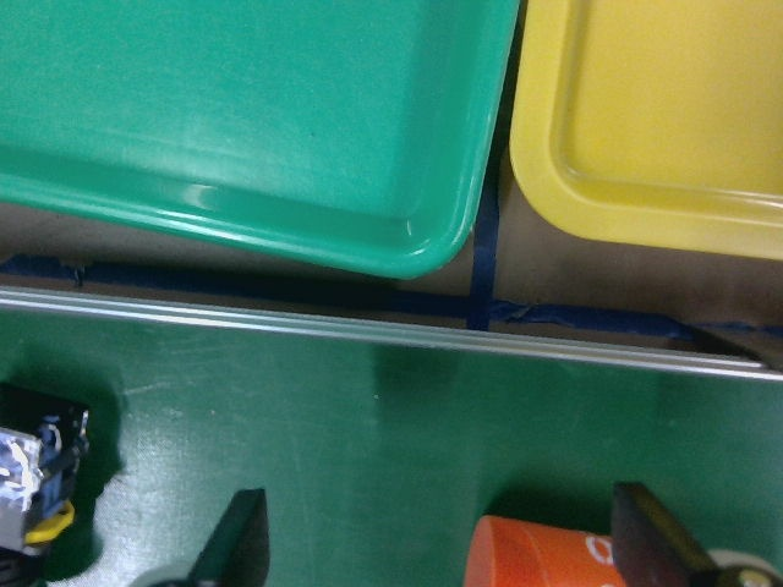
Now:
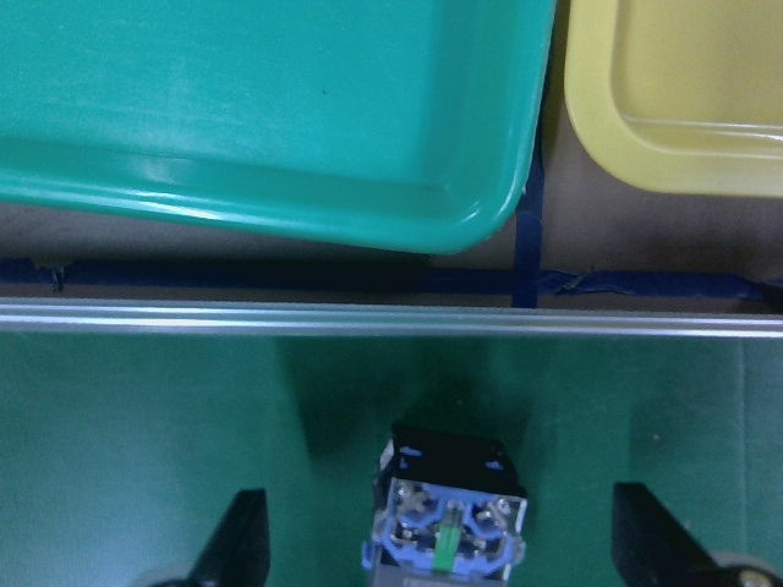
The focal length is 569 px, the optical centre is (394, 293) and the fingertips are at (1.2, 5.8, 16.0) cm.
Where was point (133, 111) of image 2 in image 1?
[153, 140]
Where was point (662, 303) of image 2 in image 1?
[600, 336]
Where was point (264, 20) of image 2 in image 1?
[266, 71]
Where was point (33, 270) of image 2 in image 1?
[58, 268]
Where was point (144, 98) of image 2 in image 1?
[163, 129]
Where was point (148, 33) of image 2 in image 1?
[169, 76]
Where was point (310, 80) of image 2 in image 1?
[301, 123]
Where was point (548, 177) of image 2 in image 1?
[503, 220]
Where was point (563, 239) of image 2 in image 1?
[514, 273]
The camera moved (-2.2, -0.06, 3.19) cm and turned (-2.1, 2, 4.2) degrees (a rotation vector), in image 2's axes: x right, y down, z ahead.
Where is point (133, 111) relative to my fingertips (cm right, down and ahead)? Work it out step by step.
Same point in image 1: (153, 140)
Lens distortion: small
With the camera's turn undone = (153, 140) rotated by (2.1, -2, -4.2) degrees = (115, 134)
Disparity in y = 134 - 111 = 23 px
Pixels from centre = 134 - 293 = -159 px
Depth = (focal length · move down - pixels from centre · move ahead) / disparity = (569 · (-0.06) - (-159) · 3.19) / 23 = (-34.14 - (-507.21)) / 23 = 473.07 / 23 = 20.6 cm
Right of the camera = (x - centre x) · depth / focal length = (133 - 394) · 20.6 / 569 = -9.4 cm
Down from the camera = (y - centre y) · depth / focal length = (111 - 293) · 20.6 / 569 = -6.6 cm
From the fingertips = (right, down, depth) - fingertips = (-9.4, -6.6, 20.6) - (1.2, 5.8, 16.0) = (-10.6, -12.4, 4.6) cm
Between the fingers? no
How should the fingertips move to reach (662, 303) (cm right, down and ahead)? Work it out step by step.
Same point in image 1: (600, 336)
Lens distortion: small
With the camera's turn undone = (600, 336) rotated by (2.1, -2, -4.2) degrees = (579, 300)
Disparity in x = 579 - 662 = -83 px
Pixels from centre = 579 - 394 = 185 px
Depth = (focal length · move right - pixels from centre · move ahead) / disparity = (569 · (-2.2) - 185 · 3.19) / (-83) = (-1251.8 - 590.15) / (-83) = -1841.95 / (-83) = 22.2 cm
Right of the camera = (x - centre x) · depth / focal length = (662 - 394) · 22.2 / 569 = 10.5 cm
Down from the camera = (y - centre y) · depth / focal length = (303 - 293) · 22.2 / 569 = 0.4 cm
From the fingertips = (right, down, depth) - fingertips = (10.5, 0.4, 22.2) - (1.2, 5.8, 16.0) = (9.3, -5.4, 6.2) cm
Between the fingers? no
